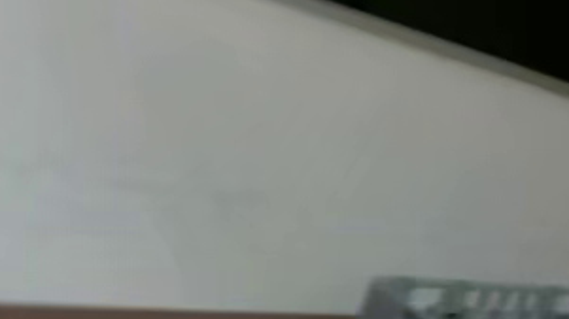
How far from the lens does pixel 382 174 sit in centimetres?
79.2

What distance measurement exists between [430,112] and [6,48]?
508 millimetres

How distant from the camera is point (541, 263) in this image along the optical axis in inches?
39.17

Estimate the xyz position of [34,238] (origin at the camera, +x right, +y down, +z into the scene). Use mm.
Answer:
(-246, 78, 594)

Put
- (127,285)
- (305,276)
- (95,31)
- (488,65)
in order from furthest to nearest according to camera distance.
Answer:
(488,65) → (305,276) → (127,285) → (95,31)

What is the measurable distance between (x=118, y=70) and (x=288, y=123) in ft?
0.667

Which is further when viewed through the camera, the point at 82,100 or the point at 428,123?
the point at 428,123

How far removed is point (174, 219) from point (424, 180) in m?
0.350

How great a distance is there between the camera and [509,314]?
816 mm

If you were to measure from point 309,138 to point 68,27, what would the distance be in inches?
11.54

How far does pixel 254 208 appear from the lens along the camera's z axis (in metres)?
0.709

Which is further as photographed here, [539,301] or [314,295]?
[539,301]

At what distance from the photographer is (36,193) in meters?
0.584

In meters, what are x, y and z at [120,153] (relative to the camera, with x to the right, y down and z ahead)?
(-0.166, -0.005, 0.615)

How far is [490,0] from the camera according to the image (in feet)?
2.670

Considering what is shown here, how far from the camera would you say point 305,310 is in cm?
78.4

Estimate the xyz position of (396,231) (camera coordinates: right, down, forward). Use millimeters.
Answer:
(149, 97, 827)

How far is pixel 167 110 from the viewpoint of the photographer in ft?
2.064

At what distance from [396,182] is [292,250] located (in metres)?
0.168

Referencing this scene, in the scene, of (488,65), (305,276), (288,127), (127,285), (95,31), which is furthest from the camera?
(488,65)

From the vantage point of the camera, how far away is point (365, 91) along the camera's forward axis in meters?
0.746

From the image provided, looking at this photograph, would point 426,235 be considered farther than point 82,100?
Yes

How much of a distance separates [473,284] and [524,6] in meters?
0.380
